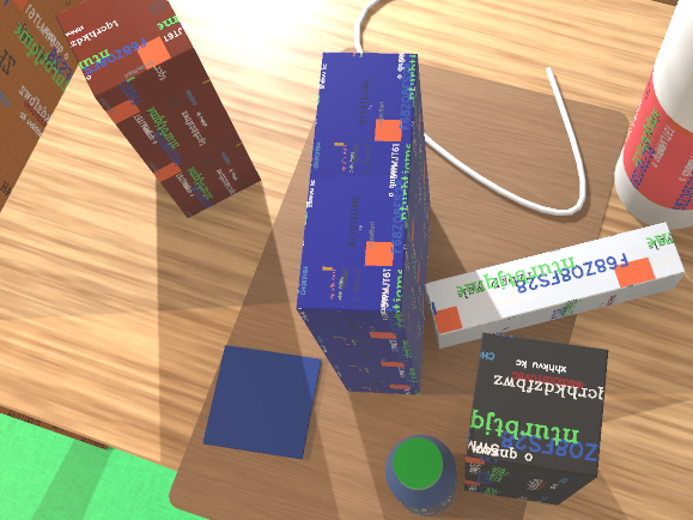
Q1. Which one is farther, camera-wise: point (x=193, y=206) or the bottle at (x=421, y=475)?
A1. That would be point (x=193, y=206).

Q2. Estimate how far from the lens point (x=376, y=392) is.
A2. Somewhere near 67.8 centimeters.

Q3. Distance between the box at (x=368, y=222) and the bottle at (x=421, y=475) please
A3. Approximately 15.8 centimeters.

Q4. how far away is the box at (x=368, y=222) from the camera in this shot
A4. The camera is 48.3 centimeters from the box at (x=368, y=222).

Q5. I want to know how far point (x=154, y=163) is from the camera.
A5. Point (x=154, y=163) sits about 65.9 centimeters away.

